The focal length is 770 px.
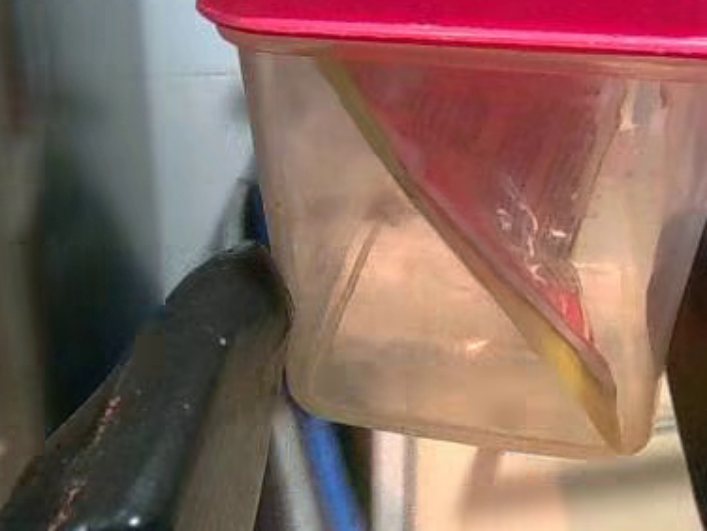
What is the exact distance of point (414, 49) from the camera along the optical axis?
0.072 m

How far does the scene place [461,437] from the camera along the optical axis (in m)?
0.114

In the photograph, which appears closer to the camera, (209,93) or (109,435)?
(109,435)

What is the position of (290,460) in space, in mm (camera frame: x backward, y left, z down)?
(-358, 28, 88)

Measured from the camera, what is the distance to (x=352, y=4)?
0.071 meters

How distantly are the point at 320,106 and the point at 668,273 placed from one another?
0.043 m

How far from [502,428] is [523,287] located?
0.089 feet

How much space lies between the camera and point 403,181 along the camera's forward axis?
3.39 inches

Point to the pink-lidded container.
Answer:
(501, 140)

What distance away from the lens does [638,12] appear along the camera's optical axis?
64 millimetres

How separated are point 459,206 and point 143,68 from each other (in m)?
0.871

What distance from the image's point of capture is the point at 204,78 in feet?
2.973

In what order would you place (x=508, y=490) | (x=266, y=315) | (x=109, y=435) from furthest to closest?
(x=508, y=490) > (x=266, y=315) > (x=109, y=435)

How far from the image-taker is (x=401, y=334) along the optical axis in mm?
105

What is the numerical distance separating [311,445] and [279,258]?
27.8 centimetres

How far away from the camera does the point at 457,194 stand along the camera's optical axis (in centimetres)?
8.6

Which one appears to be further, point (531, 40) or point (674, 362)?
point (674, 362)

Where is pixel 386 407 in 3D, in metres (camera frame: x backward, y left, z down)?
(-0.115, -0.005, 0.021)
